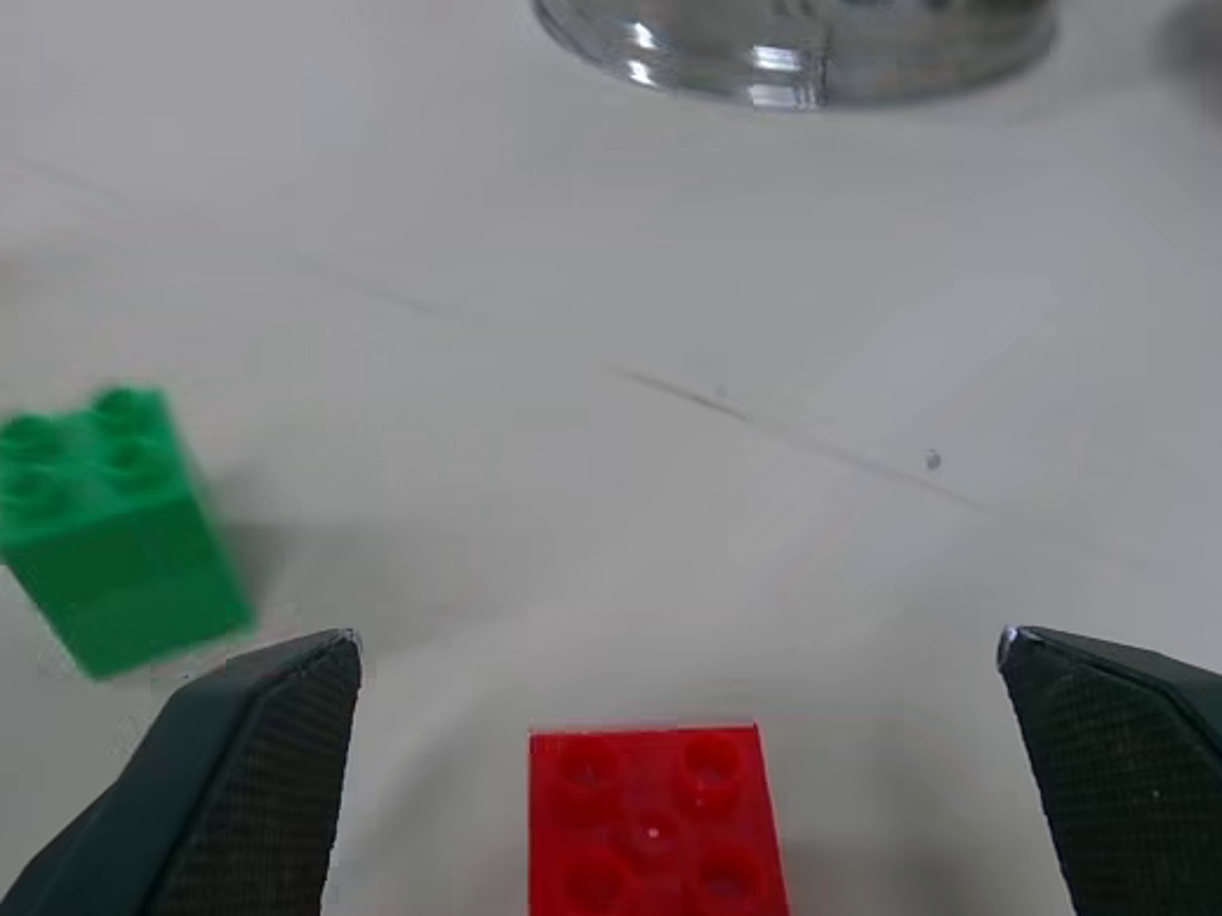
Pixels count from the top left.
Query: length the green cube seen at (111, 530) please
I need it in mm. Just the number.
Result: 48
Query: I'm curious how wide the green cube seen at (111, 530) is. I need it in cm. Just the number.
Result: 3.3
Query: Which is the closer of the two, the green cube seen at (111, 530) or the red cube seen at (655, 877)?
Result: red cube
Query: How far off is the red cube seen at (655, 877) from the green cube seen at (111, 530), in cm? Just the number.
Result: 10.6
